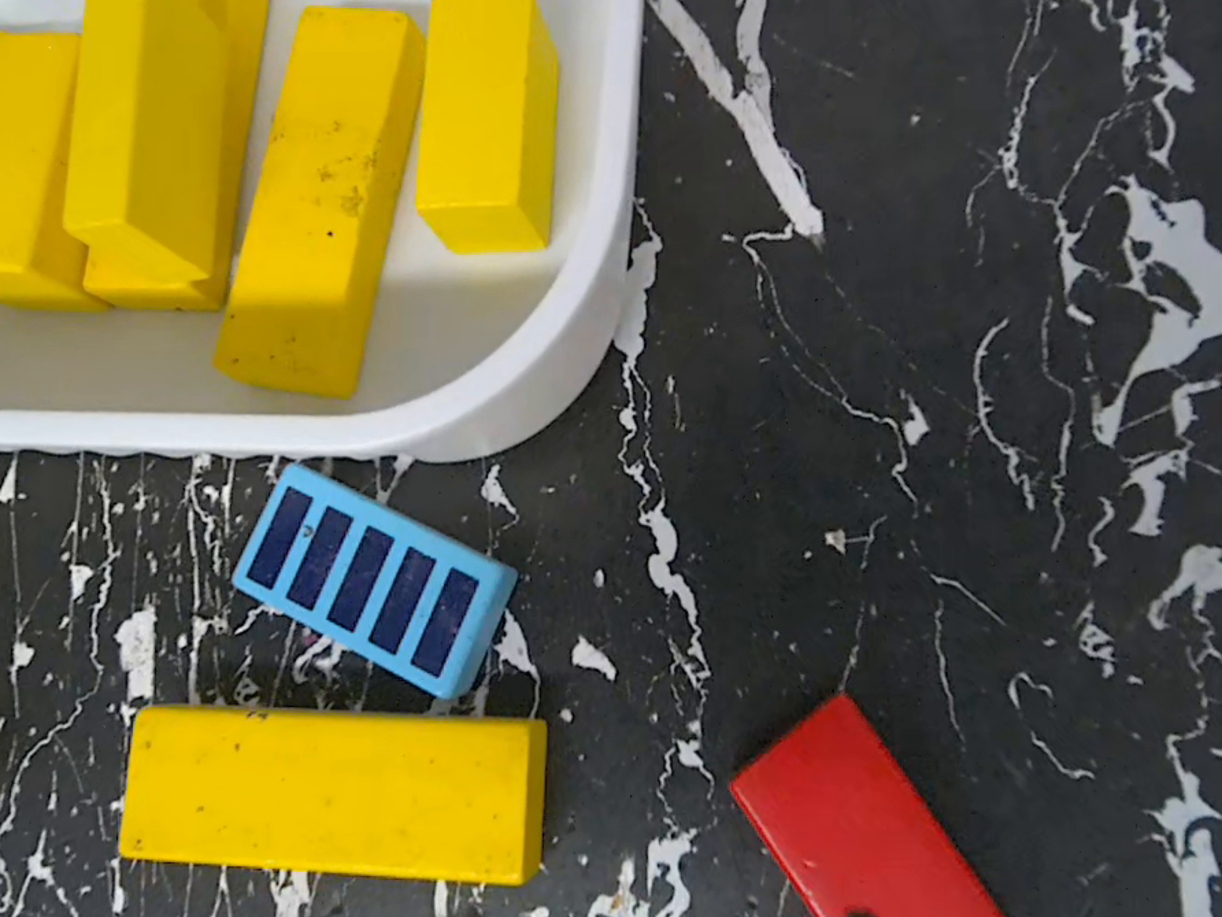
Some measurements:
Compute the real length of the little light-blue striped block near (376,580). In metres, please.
0.059 m
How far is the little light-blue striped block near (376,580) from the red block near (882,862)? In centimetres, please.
11.8 cm
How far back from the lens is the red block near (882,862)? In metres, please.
0.177 m
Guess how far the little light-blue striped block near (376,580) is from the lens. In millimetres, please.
203 mm
